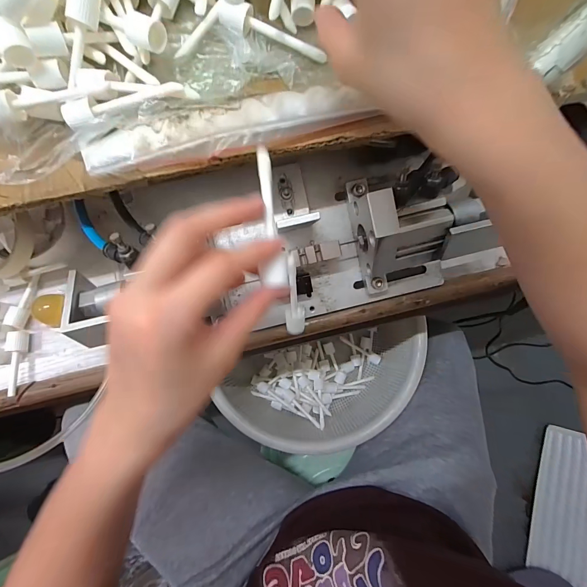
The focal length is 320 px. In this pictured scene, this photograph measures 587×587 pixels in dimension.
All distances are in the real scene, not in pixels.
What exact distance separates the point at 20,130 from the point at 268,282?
219 mm

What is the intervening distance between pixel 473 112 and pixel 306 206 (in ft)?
0.588

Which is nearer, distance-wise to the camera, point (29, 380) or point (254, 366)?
point (29, 380)

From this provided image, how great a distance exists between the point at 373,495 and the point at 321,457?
0.163 metres

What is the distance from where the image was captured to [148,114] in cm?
22.0

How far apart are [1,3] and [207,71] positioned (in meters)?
0.121

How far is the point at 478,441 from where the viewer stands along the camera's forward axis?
45.5 cm

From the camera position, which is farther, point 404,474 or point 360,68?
point 404,474

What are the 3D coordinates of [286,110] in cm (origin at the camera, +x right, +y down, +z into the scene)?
(-0.5, -12.6, 22.1)

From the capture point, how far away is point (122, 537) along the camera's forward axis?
0.781 ft

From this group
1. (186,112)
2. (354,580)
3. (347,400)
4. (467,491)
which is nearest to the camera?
(186,112)

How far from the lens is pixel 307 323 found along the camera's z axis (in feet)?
1.089

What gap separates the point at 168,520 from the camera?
36.7 centimetres

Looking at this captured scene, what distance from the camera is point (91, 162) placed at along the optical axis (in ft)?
0.735

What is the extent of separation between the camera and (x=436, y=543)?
353 mm

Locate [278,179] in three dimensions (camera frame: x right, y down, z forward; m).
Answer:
(-0.014, -0.109, 0.304)

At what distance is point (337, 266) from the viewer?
0.324 meters

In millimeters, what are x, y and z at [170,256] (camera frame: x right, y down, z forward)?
(-59, -17, 152)

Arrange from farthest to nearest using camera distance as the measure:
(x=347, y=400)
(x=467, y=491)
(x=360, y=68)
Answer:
(x=347, y=400)
(x=467, y=491)
(x=360, y=68)

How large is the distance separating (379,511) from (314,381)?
217mm

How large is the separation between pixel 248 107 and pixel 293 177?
0.089 m

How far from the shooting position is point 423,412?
0.467 metres
